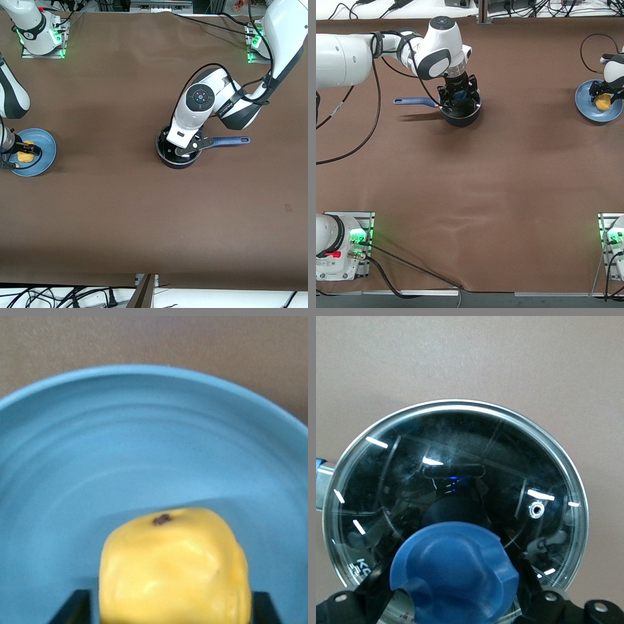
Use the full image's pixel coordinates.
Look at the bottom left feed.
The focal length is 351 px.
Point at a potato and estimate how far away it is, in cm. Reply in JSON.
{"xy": [174, 598], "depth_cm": 11.5}
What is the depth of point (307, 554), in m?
0.153
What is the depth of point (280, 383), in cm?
14.5
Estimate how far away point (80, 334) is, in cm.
14.1
